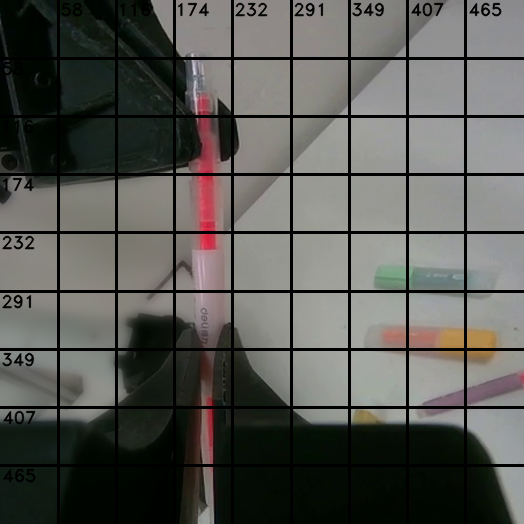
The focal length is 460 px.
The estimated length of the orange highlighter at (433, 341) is 12 centimetres.
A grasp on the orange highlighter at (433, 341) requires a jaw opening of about 3 centimetres.
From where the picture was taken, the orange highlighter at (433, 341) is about 39 centimetres away.
